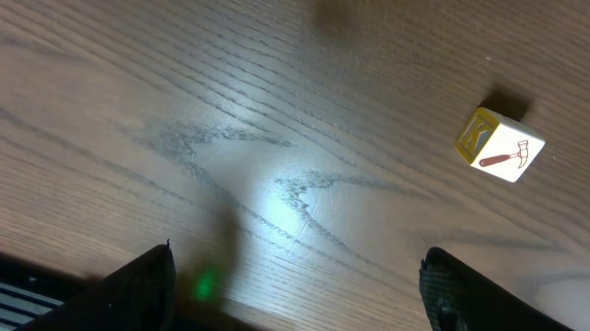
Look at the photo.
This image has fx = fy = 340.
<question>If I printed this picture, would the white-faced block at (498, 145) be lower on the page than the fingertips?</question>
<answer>no</answer>
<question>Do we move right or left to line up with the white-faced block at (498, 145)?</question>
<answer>right</answer>
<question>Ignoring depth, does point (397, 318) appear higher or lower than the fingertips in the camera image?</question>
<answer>lower</answer>
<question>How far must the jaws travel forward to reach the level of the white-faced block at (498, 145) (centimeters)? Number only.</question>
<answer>9.9</answer>
